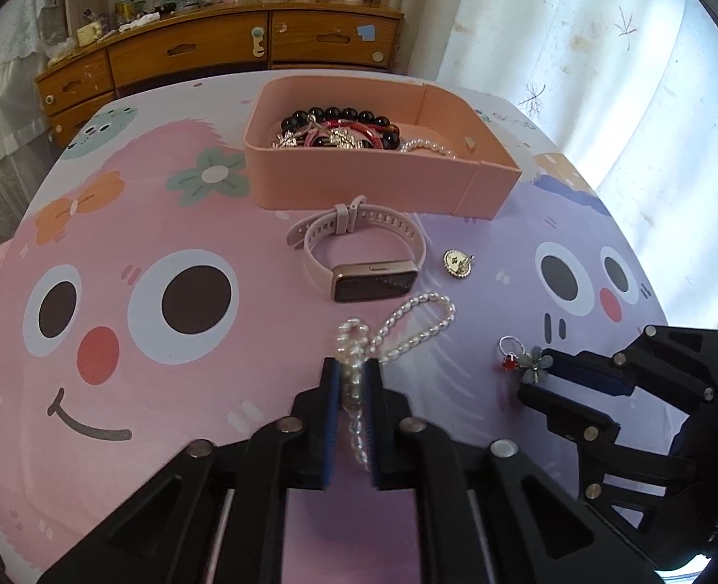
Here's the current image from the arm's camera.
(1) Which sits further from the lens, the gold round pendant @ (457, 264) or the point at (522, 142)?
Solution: the point at (522, 142)
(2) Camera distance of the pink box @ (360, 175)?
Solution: 165 millimetres
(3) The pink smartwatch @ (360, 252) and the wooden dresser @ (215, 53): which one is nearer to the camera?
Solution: the pink smartwatch
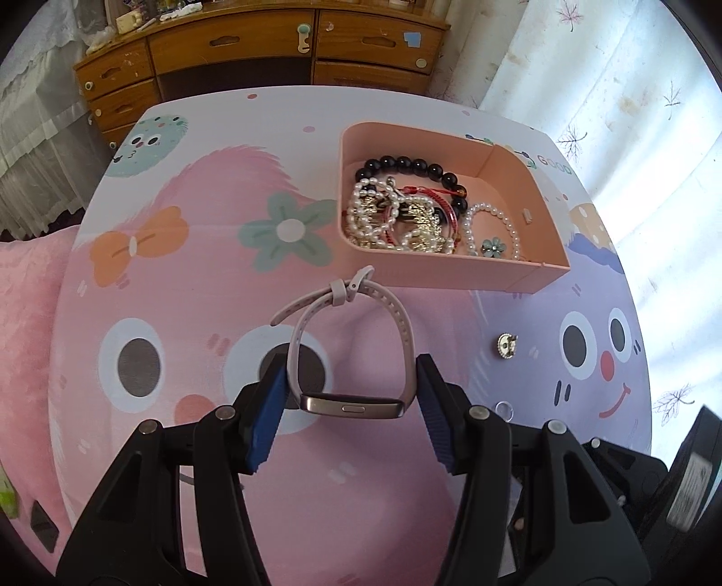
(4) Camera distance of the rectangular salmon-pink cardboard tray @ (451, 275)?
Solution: 179 millimetres
